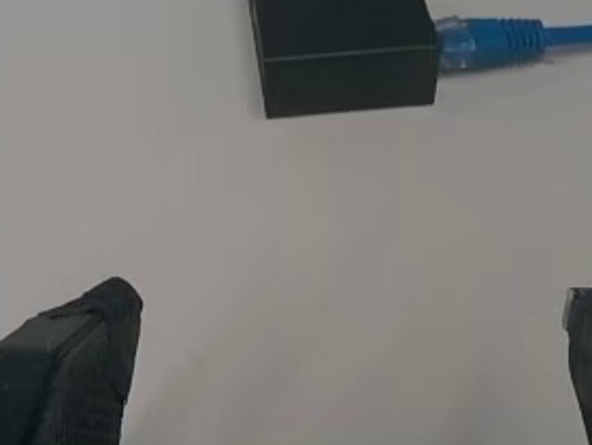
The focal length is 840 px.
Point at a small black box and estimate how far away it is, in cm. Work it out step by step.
Location: (346, 37)
Opposite edges: (254, 30), (430, 14)
Size in the image = √((430 − 254)² + (30 − 14)²) = 177 px
Physical size ≈ 4.4 cm
Distance from the camera = focal length × physical size / size in the image = 840 × 4.4 / 177 = 20.9 cm
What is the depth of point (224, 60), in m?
0.229
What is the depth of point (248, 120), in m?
0.215
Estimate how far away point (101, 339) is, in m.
0.089
